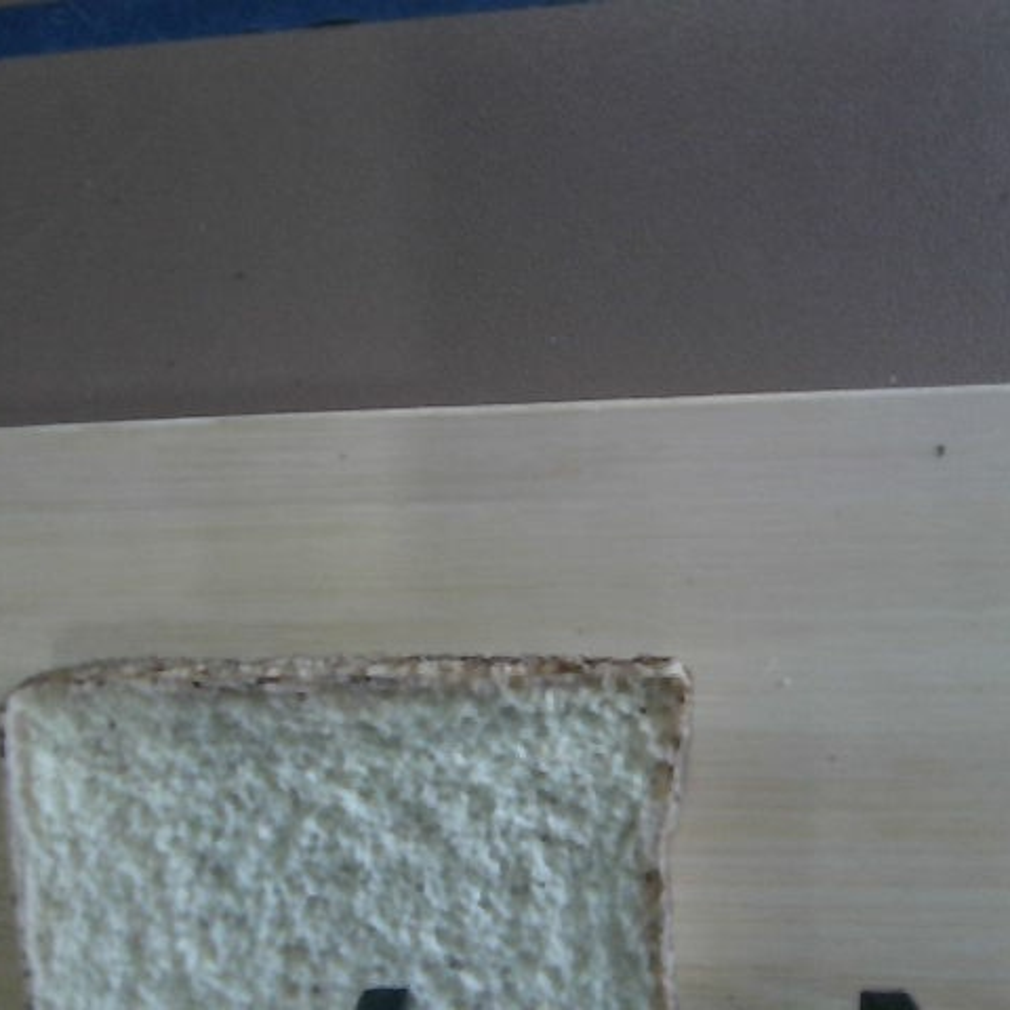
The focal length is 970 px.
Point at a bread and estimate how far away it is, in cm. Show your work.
Position in the image: (272, 832)
Endpoints: (11, 833), (668, 833)
Apparent span = 668 - 11 = 657 px
Actual span ≈ 10.9 cm
Depth = focal length · actual span / apparent span = 970 · 10.9 / 657 = 16.1 cm
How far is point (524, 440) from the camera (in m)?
0.164
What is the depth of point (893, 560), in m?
0.155
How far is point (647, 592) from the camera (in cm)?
16.0
